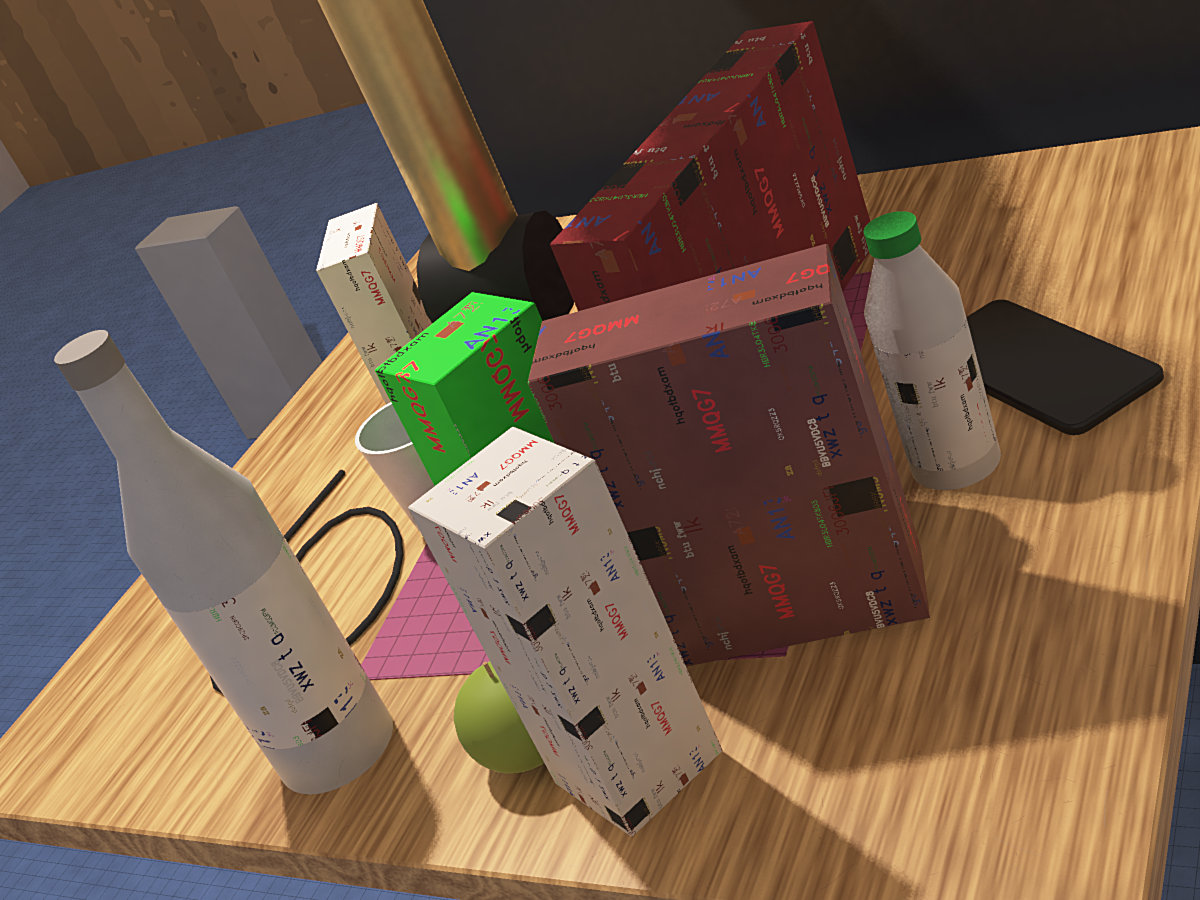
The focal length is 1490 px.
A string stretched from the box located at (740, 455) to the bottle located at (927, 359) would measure 15.4 centimetres.
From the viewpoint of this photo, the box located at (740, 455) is 77.3 centimetres away.
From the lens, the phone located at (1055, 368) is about 95.9 centimetres away.
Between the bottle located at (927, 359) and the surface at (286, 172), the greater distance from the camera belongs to the surface at (286, 172).
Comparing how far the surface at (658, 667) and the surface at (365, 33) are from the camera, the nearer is the surface at (658, 667).
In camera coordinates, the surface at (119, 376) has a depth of 76.6 centimetres.
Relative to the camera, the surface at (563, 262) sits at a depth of 94.1 centimetres.
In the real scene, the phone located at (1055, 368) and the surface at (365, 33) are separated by 49.2 centimetres, point to point.
